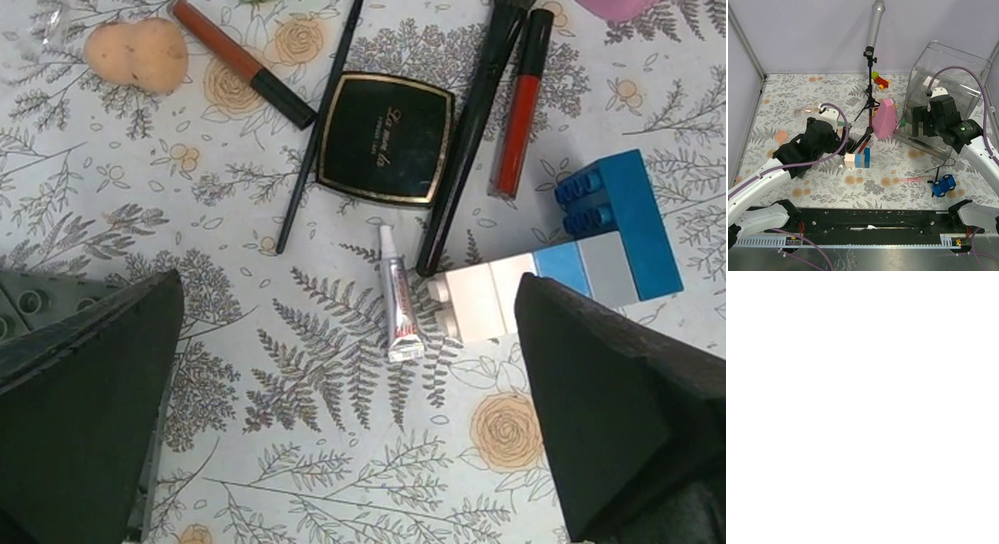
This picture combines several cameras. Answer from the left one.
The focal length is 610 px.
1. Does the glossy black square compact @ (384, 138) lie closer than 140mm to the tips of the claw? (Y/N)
N
